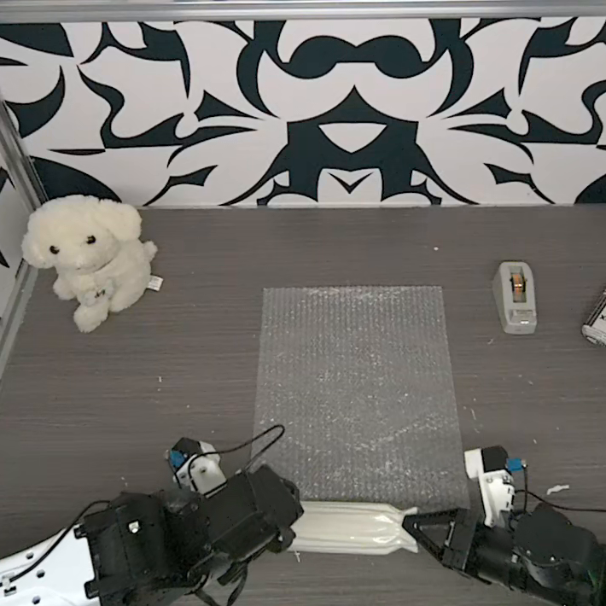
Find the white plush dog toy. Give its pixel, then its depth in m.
(105, 265), 0.997 m
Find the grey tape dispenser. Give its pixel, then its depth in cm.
(516, 284), 105.7 cm
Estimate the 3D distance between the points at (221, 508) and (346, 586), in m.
0.35
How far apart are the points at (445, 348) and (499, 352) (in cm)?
8.8
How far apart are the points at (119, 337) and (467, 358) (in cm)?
56.2
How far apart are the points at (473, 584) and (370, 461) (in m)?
0.20
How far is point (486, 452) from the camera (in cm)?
76.6
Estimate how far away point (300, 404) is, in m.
0.97
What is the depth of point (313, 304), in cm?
108.4
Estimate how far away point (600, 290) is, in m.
1.09
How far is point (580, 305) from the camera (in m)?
1.07
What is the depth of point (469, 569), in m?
0.69
